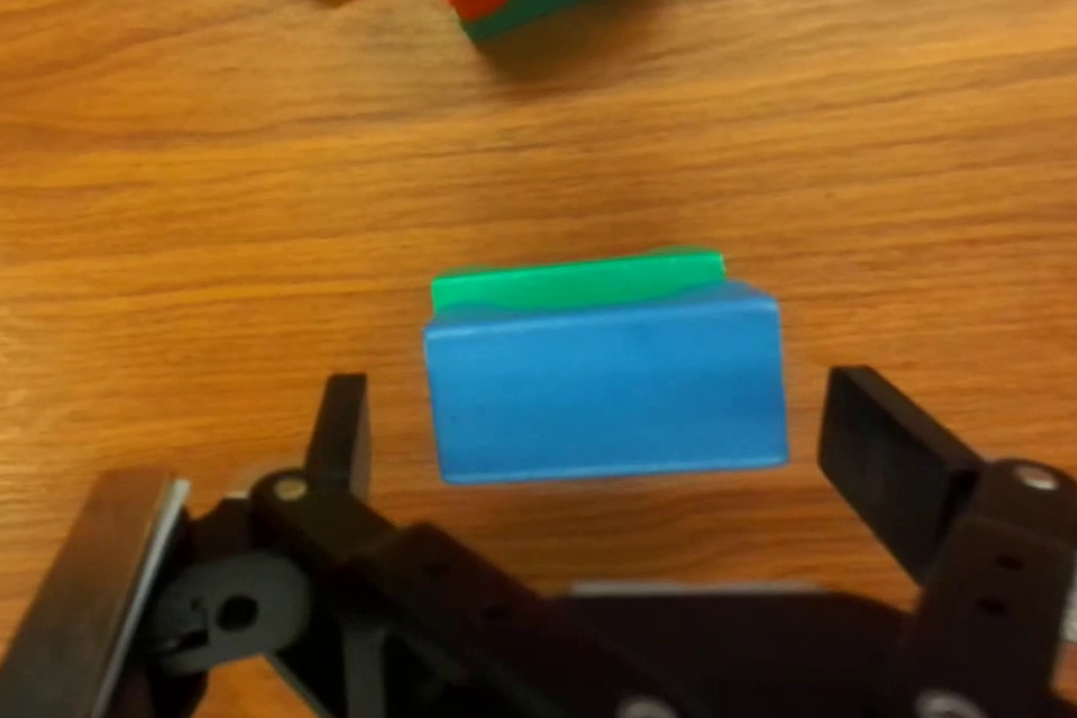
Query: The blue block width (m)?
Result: Around 0.033 meters, I'd say.
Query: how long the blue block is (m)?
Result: Roughly 0.066 meters at its longest.
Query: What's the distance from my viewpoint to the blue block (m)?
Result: I'd say 0.161 meters.
